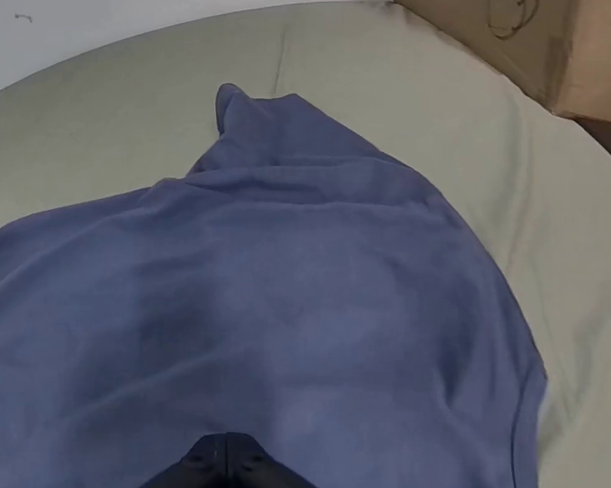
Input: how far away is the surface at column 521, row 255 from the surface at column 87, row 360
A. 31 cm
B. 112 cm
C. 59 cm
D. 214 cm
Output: A. 31 cm
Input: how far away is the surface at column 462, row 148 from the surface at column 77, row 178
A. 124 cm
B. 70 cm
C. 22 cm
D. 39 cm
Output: D. 39 cm
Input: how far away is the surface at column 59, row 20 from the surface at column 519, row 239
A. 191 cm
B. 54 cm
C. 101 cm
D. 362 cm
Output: C. 101 cm
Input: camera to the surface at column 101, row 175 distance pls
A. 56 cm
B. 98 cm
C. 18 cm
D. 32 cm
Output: D. 32 cm
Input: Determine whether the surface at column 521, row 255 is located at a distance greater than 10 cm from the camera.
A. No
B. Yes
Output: B. Yes
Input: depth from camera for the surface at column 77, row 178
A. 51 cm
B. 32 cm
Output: B. 32 cm
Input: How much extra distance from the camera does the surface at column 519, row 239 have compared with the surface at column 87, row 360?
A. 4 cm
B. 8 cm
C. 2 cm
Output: B. 8 cm
